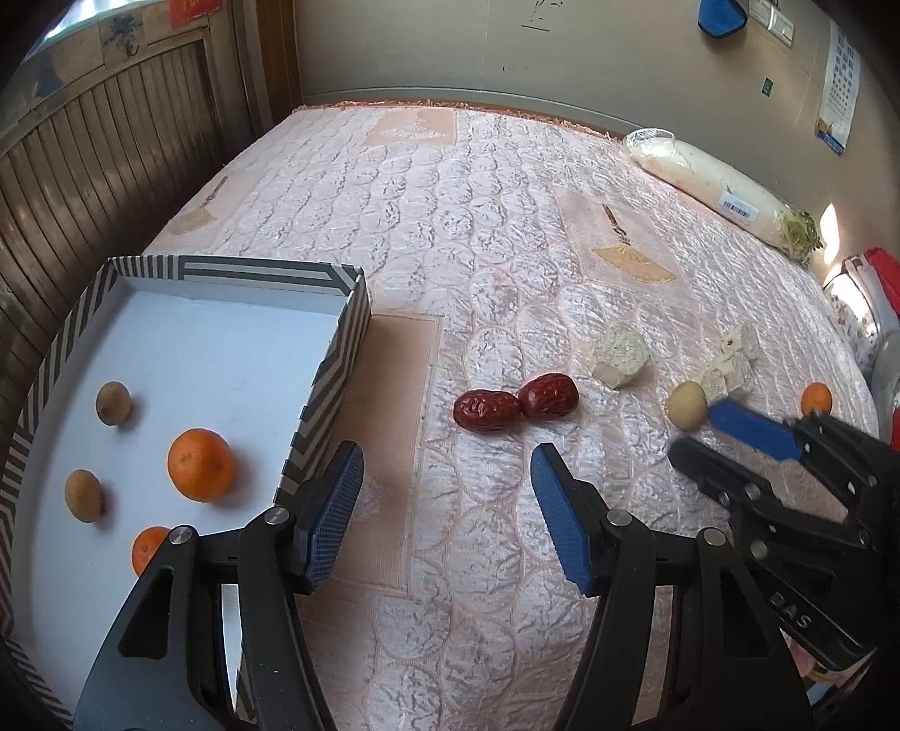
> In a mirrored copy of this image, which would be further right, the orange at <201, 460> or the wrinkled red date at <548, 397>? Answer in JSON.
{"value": "the orange"}
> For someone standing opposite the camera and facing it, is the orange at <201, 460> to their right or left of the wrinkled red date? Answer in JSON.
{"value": "right"}
